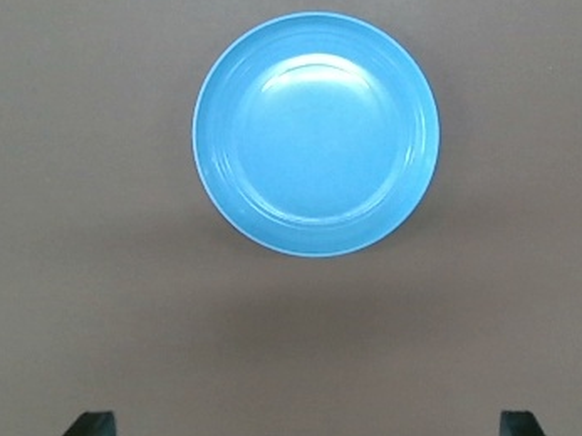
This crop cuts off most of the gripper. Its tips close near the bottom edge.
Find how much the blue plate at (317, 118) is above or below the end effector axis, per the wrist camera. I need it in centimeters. 8.0 cm up
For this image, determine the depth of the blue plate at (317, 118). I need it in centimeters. 53.8 cm
